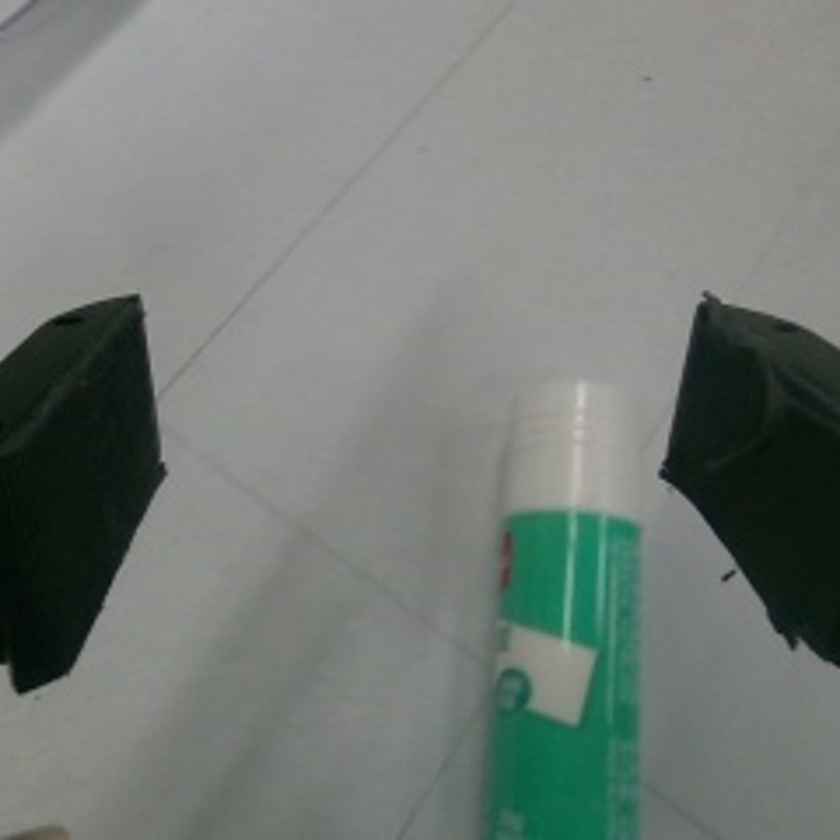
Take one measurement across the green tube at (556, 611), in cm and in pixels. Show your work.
Physical span ≈ 2.2 cm
Edges: (501, 609), (634, 614)
Span in pixels = √((634 - 501)² + (614 - 609)²) = 133 px
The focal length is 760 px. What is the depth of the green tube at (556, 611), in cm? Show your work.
Distance = focal length × physical span / span in pixels = 760 × 2.2 / 133 = 12.6 cm
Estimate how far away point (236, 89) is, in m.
0.197
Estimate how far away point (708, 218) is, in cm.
18.3
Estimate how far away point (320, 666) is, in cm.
14.8
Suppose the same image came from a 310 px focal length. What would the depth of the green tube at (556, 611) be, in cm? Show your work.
Distance = focal length × physical span / span in pixels = 310 × 2.2 / 133 = 5.1 cm
